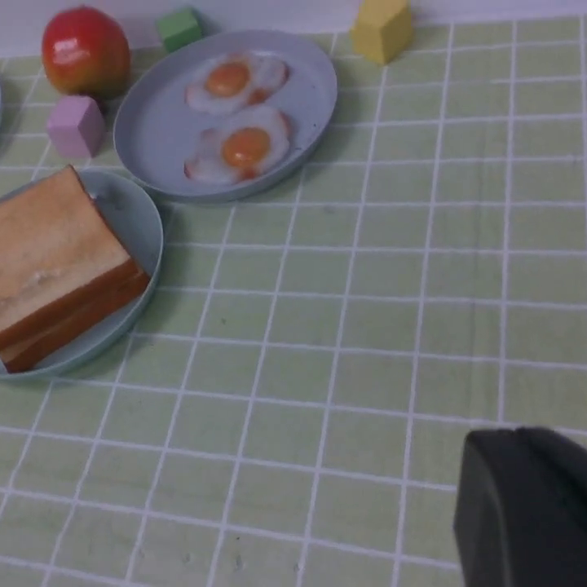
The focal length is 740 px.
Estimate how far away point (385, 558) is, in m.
0.38
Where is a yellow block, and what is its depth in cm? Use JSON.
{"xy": [381, 31], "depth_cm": 57.4}
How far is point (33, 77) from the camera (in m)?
0.72
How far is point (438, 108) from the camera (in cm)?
55.5
